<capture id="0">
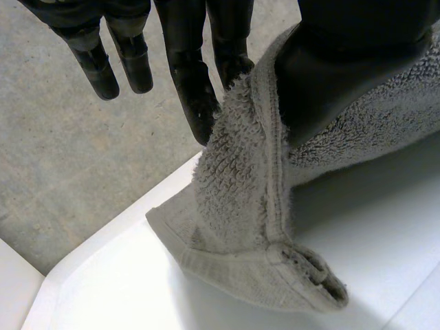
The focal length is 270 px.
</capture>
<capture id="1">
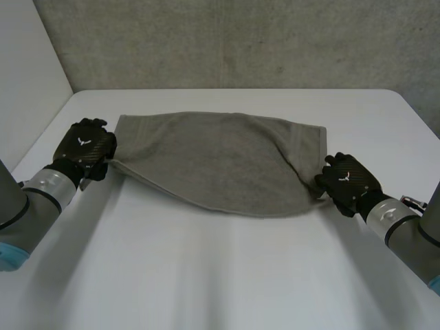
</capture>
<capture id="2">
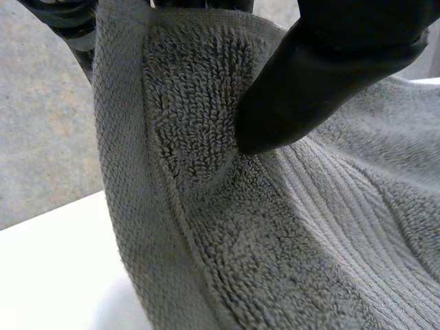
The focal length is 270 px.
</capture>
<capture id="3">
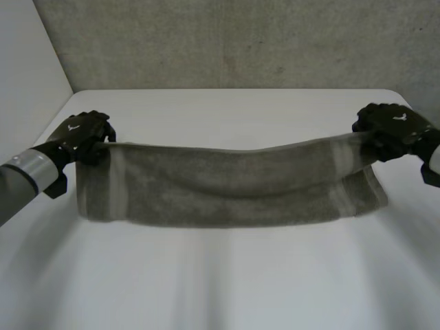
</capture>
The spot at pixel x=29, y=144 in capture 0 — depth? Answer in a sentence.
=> The spot at pixel x=29, y=144 in capture 0 is at a depth of 52.5 cm.
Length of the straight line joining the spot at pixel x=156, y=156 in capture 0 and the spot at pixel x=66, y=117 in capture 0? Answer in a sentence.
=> A straight line from the spot at pixel x=156, y=156 in capture 0 to the spot at pixel x=66, y=117 in capture 0 would be 19.7 cm long.
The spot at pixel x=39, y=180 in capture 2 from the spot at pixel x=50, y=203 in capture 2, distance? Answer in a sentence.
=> A string stretched from the spot at pixel x=39, y=180 in capture 2 to the spot at pixel x=50, y=203 in capture 2 would measure 5.0 cm.
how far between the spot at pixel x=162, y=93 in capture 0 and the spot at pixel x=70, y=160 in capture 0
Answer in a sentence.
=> The Euclidean distance from the spot at pixel x=162, y=93 in capture 0 to the spot at pixel x=70, y=160 in capture 0 measures 24.2 cm.
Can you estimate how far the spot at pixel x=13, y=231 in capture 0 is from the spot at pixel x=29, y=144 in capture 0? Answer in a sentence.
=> From the spot at pixel x=29, y=144 in capture 0 to the spot at pixel x=13, y=231 in capture 0 it is 17.8 cm.
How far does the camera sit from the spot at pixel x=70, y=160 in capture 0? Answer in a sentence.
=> The z-distance from the camera to the spot at pixel x=70, y=160 in capture 0 is 55.5 cm.
